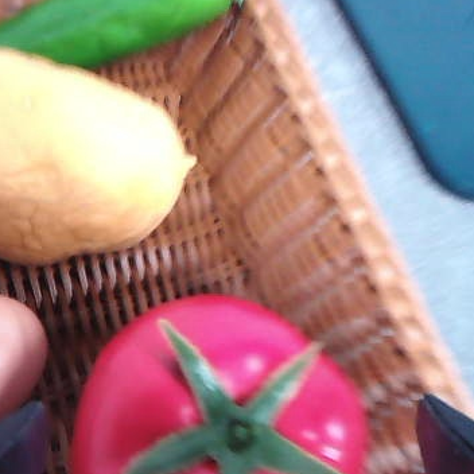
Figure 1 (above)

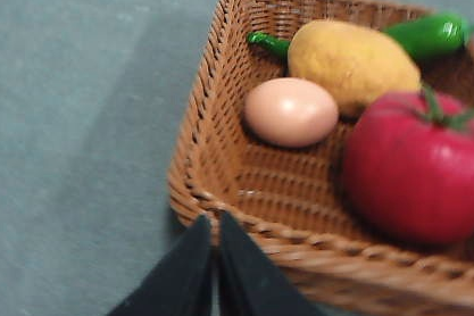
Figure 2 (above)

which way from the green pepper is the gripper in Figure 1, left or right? Right.
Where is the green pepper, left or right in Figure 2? Right.
